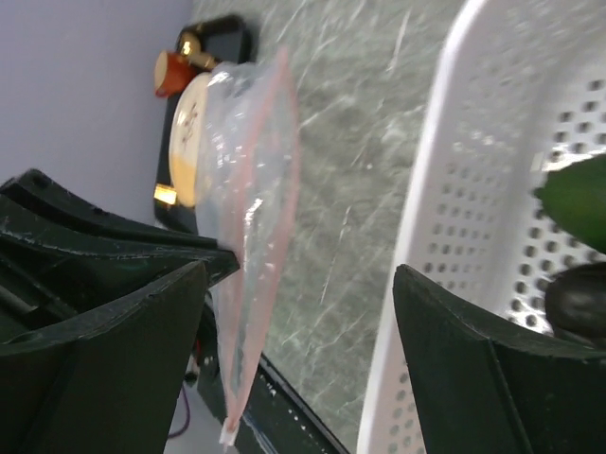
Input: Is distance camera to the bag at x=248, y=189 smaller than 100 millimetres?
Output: Nope
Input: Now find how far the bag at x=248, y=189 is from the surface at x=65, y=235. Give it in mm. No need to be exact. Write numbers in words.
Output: Ninety-four millimetres
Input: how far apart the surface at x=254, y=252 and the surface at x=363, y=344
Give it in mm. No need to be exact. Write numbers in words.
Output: One hundred seventy-seven millimetres
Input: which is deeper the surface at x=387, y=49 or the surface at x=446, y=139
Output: The surface at x=387, y=49
